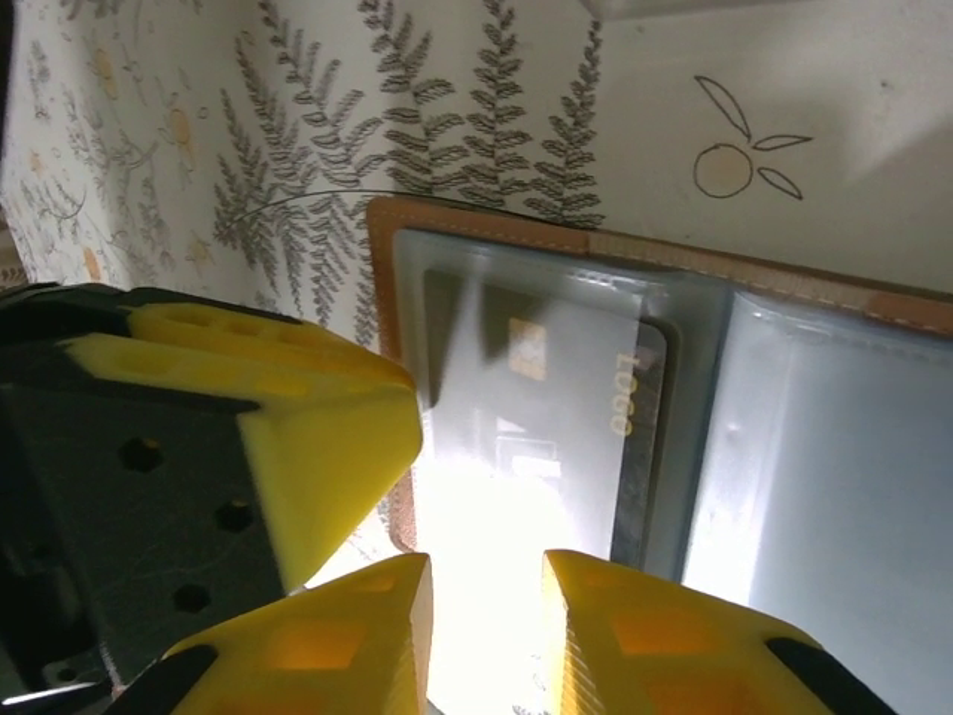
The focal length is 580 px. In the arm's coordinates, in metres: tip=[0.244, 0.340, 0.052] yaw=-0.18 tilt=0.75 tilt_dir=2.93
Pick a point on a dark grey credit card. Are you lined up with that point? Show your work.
Dark grey credit card: at (551, 402)
Going straight down, the gripper lands at: (583, 499)
Gap right in the image: about -0.007 m
Gap up in the image: about 0.018 m
Image right, in the arm's axes = (cos(yaw), sin(yaw)) = (cos(-0.18), sin(-0.18)) = (0.984, -0.179)
Image up, in the arm's axes = (-sin(yaw), cos(yaw)) = (0.179, 0.984)
Move = gap right * image right + gap up * image up = -0.007 * (0.984, -0.179) + 0.018 * (0.179, 0.984) = (-0.004, 0.019) m
New position = tip + move = (0.244, 0.340) + (-0.004, 0.019) = (0.240, 0.359) m
Length of the move = sqrt((-0.004)^2 + 0.019^2) = 0.019 m
Lined up (within 0.02 m)? 0.019 < 0.02, so yes
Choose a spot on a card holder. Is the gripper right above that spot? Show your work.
Card holder: at (804, 492)
Going straight down, the gripper lands at: (583, 499)
Gap right in the image: about 0.036 m
Gap up in the image: about 0.018 m
Image right, in the arm's axes = (cos(yaw), sin(yaw)) = (cos(-0.18), sin(-0.18)) = (0.984, -0.179)
Image up, in the arm's axes = (-sin(yaw), cos(yaw)) = (0.179, 0.984)
Move = gap right * image right + gap up * image up = 0.036 * (0.984, -0.179) + 0.018 * (0.179, 0.984) = (0.039, 0.011) m
New position = tip + move = (0.244, 0.340) + (0.039, 0.011) = (0.283, 0.351) m
Length of the move = sqrt(0.039^2 + 0.011^2) = 0.041 m
Lined up (within 0.02 m)? 0.041 >= 0.02, so no
